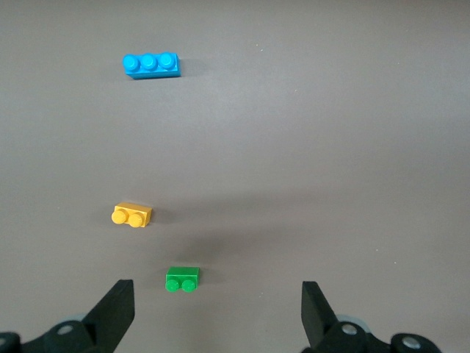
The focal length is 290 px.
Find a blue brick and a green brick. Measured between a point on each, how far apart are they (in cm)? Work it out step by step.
Blue brick: at (147, 65), depth ≈ 50.2 cm
Green brick: at (183, 279), depth ≈ 56.9 cm
Difference in the image plane ≈ 40.4 cm
Depth difference = 56.9 − 50.2 = 6.7 cm
Straight-line distance = √(difference in the image plane² + depth difference²) = √(40.4² + 6.7²) = 41.0 cm
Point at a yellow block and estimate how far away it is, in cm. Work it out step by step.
Position in the image: (134, 215)
Edges: (114, 211), (149, 218)
Apparent span = √((149 − 114)² + (218 − 211)²) = 36 px
Physical span ≈ 6.6 cm
Depth = focal length × physical span / apparent span = 290 × 6.6 / 36 = 53.2 cm
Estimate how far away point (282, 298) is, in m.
0.626
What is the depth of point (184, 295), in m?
0.616
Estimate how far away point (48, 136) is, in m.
0.558
